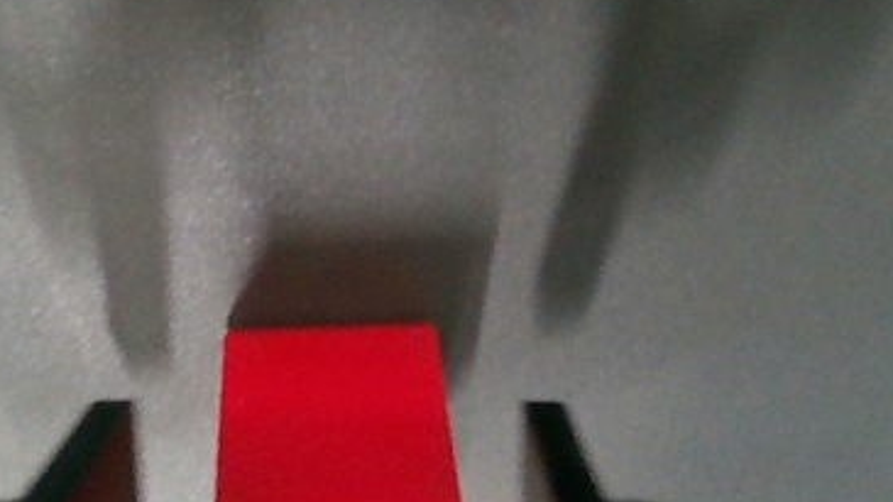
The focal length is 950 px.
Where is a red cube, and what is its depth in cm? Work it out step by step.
Pixel: (336, 478)
Opposite edges: (217, 484), (457, 477)
Span in the image = sqrt((457 - 217)^2 + (484 - 477)^2) = 240 px
True span ≈ 3.3 cm
Depth = focal length * true span / span in the image = 950 * 3.3 / 240 = 13.1 cm
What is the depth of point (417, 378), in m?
0.147
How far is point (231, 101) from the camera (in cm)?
13.0
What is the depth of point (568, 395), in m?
0.168
